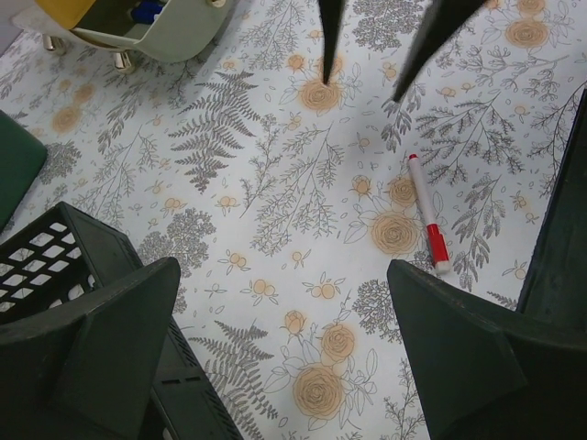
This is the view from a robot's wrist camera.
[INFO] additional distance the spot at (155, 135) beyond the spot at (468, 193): 87 millimetres
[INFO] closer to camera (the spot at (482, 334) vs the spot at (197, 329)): the spot at (482, 334)
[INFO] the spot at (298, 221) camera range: 338 millimetres
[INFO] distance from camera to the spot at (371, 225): 324 millimetres
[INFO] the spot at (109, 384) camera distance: 93 millimetres
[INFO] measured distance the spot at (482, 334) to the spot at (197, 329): 278 millimetres
